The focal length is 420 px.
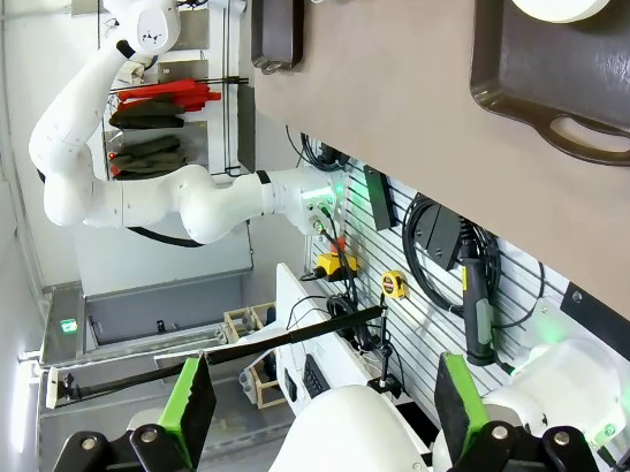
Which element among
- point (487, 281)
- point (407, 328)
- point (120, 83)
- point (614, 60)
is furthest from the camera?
point (120, 83)

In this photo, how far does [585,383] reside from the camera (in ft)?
1.335

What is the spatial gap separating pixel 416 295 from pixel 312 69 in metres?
0.501

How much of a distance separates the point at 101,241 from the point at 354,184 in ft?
13.195

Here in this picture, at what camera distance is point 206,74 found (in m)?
3.941

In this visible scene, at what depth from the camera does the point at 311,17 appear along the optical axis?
2.474ft

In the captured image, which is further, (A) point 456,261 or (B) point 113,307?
(B) point 113,307

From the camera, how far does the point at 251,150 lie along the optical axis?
4509 mm

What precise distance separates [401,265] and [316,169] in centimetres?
36.2

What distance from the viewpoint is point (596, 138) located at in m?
0.293

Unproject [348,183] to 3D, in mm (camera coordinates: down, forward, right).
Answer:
(-128, 1015, 81)

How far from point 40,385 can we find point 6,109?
107.72 inches

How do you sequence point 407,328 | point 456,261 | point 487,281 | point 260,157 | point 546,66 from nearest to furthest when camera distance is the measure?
point 546,66
point 487,281
point 456,261
point 407,328
point 260,157

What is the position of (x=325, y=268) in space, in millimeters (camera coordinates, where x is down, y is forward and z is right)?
(80, 1023, 25)

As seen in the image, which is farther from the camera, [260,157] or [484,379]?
[260,157]

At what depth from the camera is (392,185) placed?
0.852 meters

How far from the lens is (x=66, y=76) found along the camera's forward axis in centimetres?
335.9

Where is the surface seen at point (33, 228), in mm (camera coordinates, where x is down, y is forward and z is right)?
(-106, 3883, -3092)

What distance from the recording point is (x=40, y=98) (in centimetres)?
334.1

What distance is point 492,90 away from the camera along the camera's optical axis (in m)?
0.389

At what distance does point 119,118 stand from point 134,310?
219.9 cm

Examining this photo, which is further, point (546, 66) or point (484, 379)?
point (484, 379)

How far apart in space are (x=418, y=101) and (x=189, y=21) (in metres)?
3.893
